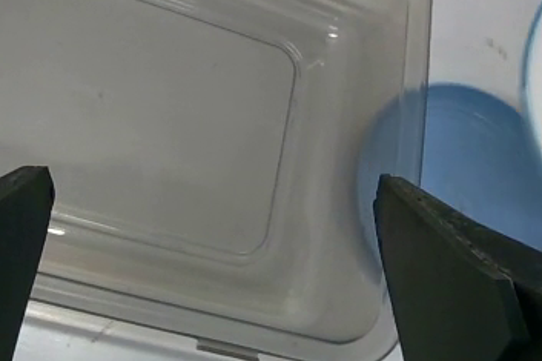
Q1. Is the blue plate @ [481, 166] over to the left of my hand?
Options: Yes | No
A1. No

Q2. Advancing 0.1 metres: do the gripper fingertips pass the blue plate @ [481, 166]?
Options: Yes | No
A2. No

